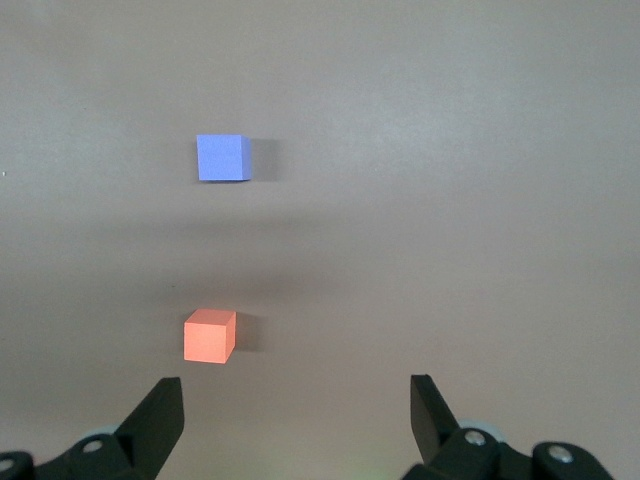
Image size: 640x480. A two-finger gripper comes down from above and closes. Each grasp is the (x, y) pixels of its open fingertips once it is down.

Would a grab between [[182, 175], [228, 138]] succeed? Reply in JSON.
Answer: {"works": false, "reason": "finger_hits_object"}

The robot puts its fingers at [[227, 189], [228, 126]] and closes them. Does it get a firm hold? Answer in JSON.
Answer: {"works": true}

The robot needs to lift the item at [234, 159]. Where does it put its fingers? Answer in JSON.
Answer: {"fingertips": [[223, 185], [229, 130]]}

